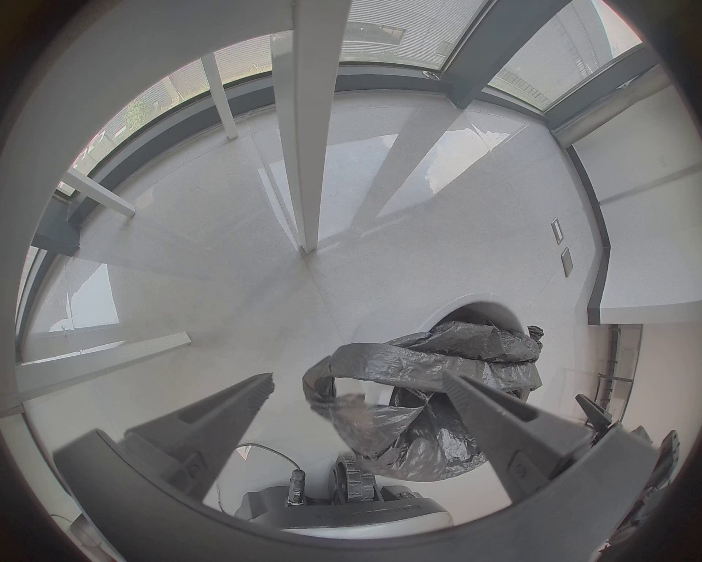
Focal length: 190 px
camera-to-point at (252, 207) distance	0.371 m
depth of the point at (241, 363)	0.339 m
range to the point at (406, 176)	0.456 m
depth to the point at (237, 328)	0.344 m
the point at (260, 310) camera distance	0.357 m
